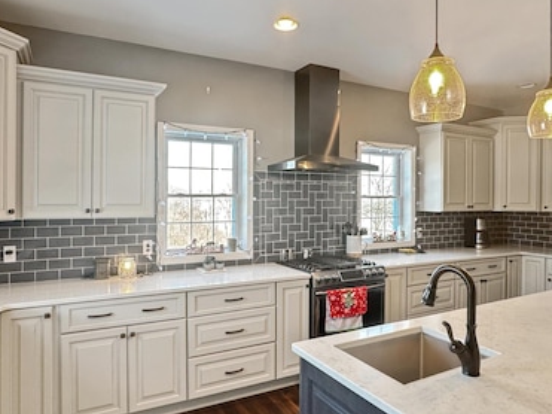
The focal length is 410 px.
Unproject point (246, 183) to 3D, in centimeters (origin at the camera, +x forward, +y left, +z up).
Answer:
(366, 26, 20)

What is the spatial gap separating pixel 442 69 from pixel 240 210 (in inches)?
91.5

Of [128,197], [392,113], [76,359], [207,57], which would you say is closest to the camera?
[76,359]

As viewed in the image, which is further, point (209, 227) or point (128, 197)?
point (209, 227)

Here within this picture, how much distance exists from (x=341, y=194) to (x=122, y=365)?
8.26 feet

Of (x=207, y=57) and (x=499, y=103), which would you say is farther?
(x=499, y=103)

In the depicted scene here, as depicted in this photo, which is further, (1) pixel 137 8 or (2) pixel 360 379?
(1) pixel 137 8

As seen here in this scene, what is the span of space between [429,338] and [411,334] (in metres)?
0.08

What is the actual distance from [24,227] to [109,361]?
1.11 metres

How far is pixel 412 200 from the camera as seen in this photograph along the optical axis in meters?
4.62

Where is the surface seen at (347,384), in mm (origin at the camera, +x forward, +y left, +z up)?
(1316, -235, -583)

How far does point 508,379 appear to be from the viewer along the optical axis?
1.33m

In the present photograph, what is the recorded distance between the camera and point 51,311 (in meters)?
2.36

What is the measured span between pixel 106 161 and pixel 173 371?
4.89ft

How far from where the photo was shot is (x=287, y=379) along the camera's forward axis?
3273 mm

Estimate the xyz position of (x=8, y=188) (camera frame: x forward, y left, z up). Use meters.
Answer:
(2.47, 1.58, 0.11)

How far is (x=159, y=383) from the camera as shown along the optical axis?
8.77ft

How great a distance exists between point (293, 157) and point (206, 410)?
2.27 m

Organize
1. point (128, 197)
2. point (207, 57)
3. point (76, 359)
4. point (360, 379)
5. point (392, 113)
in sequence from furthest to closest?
point (392, 113) → point (207, 57) → point (128, 197) → point (76, 359) → point (360, 379)

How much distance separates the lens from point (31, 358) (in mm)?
2310

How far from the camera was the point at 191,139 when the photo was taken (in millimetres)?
3503

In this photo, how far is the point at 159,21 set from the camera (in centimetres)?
283

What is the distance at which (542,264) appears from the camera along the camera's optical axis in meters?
4.36
